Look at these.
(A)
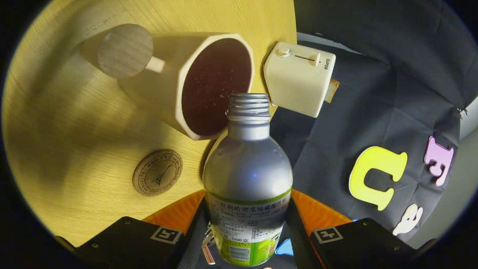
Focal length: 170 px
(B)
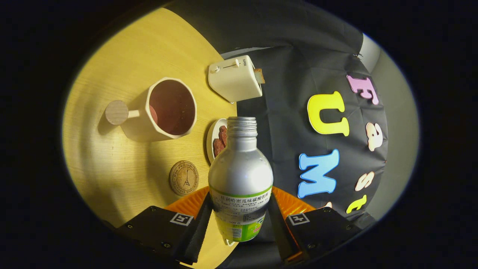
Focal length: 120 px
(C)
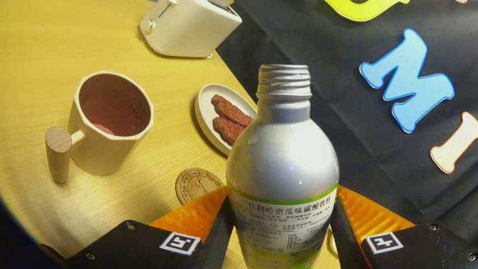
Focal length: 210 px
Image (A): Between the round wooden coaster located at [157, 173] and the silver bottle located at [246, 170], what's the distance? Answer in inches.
I get 6.5 inches.
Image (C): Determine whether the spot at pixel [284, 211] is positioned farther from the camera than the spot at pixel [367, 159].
no
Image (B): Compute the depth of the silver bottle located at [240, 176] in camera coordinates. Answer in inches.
Roughly 3.5 inches from the viewpoint.
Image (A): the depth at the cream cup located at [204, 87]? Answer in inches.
The cream cup located at [204, 87] sits about 6.0 inches away.
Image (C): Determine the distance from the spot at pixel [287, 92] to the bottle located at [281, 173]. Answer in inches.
It comes to 1.6 inches.
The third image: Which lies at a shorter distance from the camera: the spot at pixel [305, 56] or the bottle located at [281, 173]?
The bottle located at [281, 173] is nearer the lens.
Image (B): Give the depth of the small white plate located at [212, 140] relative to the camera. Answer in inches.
Approximately 12.0 inches.
